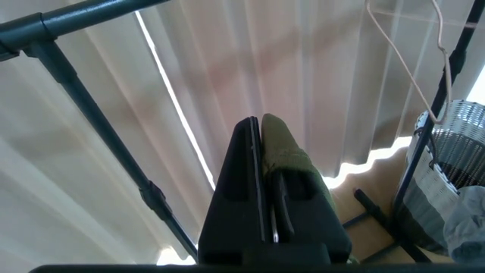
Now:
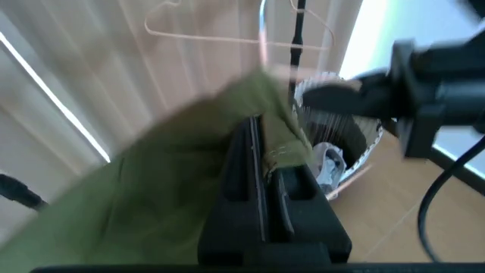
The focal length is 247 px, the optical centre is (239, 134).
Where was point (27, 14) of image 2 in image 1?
[178, 33]
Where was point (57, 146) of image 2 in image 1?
[170, 162]
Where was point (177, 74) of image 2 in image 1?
[291, 97]
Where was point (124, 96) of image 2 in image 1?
[238, 117]
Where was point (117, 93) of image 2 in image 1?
[233, 113]
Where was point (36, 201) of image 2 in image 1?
[169, 215]
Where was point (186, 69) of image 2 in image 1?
[301, 92]
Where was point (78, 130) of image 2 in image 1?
[192, 148]
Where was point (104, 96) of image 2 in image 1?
[220, 116]
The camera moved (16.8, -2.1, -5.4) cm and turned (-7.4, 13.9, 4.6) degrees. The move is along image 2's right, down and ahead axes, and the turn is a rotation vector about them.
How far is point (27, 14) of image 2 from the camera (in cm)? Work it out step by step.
In image 1: (178, 33)
Lens distortion: small
With the camera's turn undone = (178, 33) rotated by (7.4, -13.9, -4.6) degrees = (91, -11)
Disparity in x = 91 - 27 = 64 px
Pixels from centre = 91 - 239 = -148 px
Depth = (focal length * move right - pixels from centre * move ahead) / disparity = (247 * 16.8 - (-148) * (-5.4)) / 64 = (4149.6 - 799.2) / 64 = 3350.4 / 64 = 52.4 cm
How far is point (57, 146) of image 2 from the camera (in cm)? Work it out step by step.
In image 1: (170, 162)
Lens distortion: small
With the camera's turn undone = (170, 162) rotated by (7.4, -13.9, -4.6) degrees = (102, 140)
Disparity in x = 102 - 57 = 45 px
Pixels from centre = 102 - 239 = -137 px
Depth = (focal length * move right - pixels from centre * move ahead) / disparity = (247 * 16.8 - (-137) * (-5.4)) / 45 = (4149.6 - 739.8) / 45 = 3409.8 / 45 = 75.8 cm
